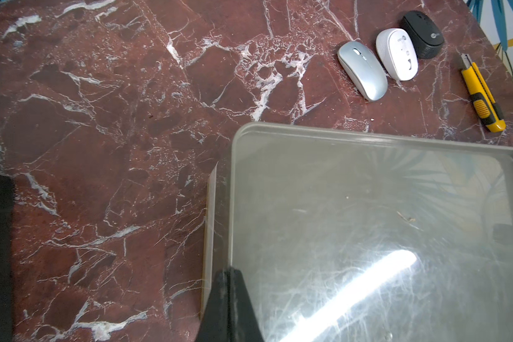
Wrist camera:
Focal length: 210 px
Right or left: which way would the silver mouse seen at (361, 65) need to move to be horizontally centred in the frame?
left
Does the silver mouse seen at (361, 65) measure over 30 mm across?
Yes
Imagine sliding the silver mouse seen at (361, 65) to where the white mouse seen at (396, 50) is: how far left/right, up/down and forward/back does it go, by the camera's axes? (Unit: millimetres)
right by 72, then up by 30, then forward by 13
